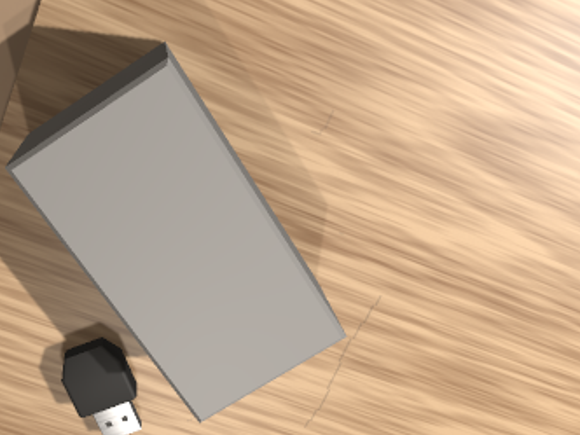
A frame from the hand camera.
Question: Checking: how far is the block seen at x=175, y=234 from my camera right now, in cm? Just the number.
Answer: 18.6

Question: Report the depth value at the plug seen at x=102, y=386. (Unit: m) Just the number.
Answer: 0.228

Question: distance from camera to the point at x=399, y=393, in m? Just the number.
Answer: 0.257

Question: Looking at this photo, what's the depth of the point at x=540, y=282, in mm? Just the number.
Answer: 253

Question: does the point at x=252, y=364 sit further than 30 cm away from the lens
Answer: No

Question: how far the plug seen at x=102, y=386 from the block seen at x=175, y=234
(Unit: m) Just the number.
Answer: 0.069

